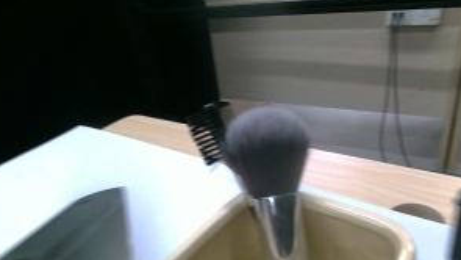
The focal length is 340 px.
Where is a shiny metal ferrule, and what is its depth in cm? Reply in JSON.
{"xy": [277, 210], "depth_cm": 14.0}
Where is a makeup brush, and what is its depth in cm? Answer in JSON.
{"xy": [266, 151], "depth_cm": 13.4}
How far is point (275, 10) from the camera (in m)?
1.009
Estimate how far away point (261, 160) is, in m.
0.135
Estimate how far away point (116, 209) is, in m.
0.082
